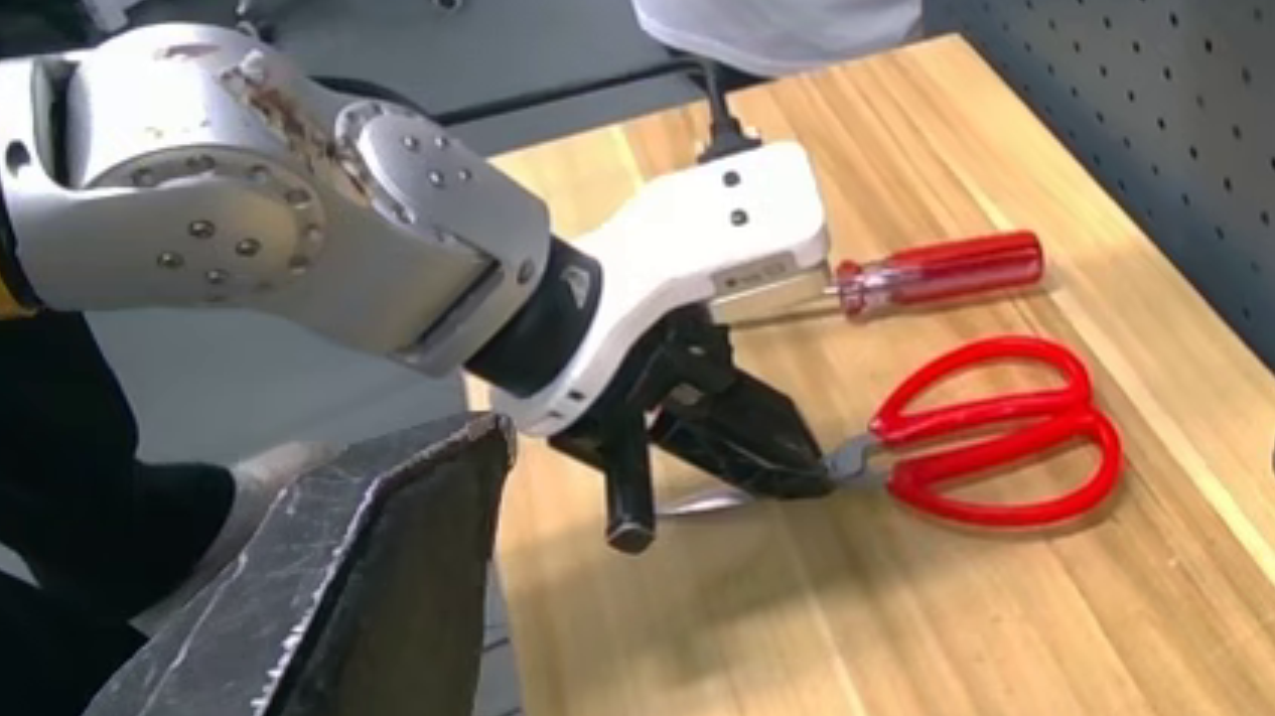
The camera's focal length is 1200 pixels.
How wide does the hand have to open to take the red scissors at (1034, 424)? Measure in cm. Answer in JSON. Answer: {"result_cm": 8.6}
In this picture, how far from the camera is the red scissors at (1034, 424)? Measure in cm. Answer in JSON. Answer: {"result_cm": 43.2}
